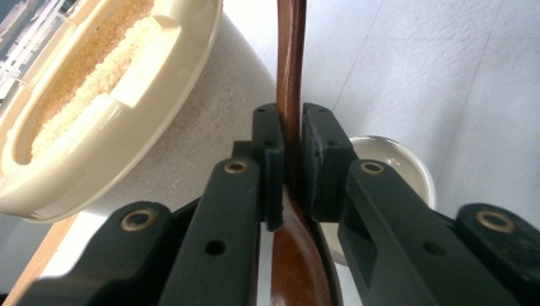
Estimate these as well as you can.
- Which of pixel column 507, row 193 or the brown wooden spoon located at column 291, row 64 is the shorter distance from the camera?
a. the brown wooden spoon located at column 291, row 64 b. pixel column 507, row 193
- a
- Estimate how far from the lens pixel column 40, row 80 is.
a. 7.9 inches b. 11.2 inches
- a
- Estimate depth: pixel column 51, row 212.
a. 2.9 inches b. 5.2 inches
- b
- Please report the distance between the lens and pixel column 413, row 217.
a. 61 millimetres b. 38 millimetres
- a
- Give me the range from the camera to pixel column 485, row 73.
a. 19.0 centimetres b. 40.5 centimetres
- a
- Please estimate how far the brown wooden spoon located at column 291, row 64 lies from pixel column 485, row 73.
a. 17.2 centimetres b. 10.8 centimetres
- a
